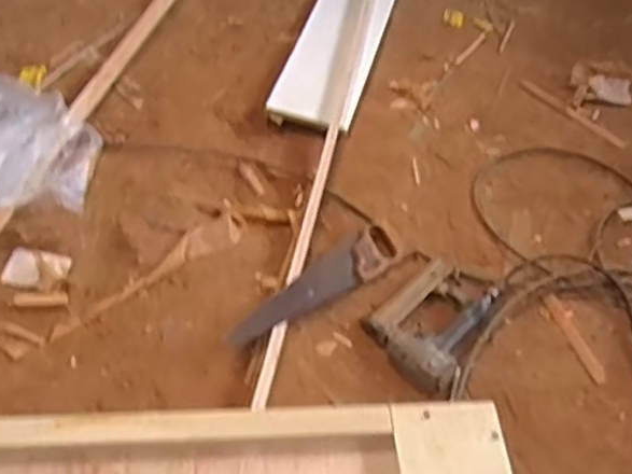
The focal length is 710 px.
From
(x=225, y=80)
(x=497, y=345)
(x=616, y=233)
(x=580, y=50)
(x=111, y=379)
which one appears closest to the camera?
(x=111, y=379)

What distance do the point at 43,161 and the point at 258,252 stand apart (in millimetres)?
427

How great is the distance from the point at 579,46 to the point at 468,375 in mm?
1144

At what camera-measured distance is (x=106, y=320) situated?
3.667 feet

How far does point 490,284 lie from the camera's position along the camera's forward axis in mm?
1230

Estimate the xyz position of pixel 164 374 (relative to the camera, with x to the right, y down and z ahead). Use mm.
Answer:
(-231, 209, 1066)

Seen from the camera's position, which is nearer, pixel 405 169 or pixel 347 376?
pixel 347 376

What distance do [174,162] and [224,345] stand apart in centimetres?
41.6

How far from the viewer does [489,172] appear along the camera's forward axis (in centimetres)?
143.7

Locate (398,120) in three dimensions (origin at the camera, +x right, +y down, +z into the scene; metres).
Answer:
(0.174, -0.246, 1.497)

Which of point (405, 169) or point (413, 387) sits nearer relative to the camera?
point (413, 387)

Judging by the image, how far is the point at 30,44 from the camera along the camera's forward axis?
1571mm

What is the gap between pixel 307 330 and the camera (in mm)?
1133

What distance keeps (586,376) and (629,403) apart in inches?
2.77

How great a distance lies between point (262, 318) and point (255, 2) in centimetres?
95.0

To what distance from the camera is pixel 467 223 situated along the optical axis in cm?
133.9

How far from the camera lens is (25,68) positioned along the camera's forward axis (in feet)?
4.89

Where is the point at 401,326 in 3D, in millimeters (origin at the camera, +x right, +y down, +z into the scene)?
(135, 143, 1128)

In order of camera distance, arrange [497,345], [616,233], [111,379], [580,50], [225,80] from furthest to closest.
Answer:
[580,50]
[225,80]
[616,233]
[497,345]
[111,379]

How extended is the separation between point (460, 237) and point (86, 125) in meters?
0.76

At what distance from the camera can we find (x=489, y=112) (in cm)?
160.7

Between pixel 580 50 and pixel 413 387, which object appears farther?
pixel 580 50

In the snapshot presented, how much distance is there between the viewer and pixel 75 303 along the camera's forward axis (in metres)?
1.14
